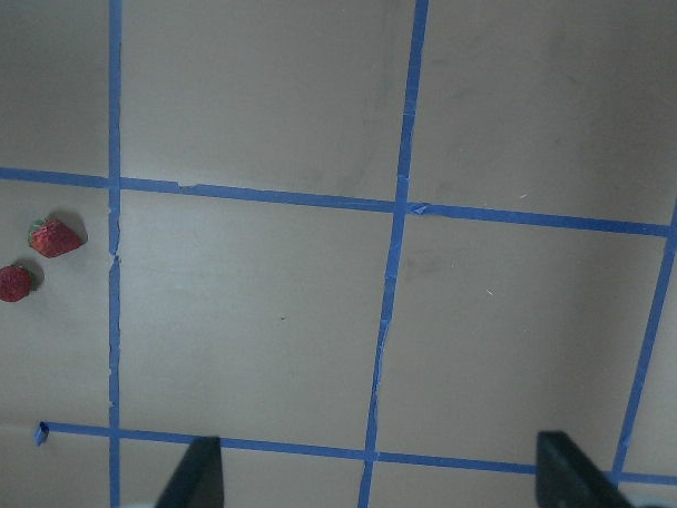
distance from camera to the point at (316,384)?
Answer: Its depth is about 47.3 centimetres.
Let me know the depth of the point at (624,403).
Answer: I'd estimate 47.4 centimetres.
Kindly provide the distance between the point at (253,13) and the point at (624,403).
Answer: About 46.9 centimetres.
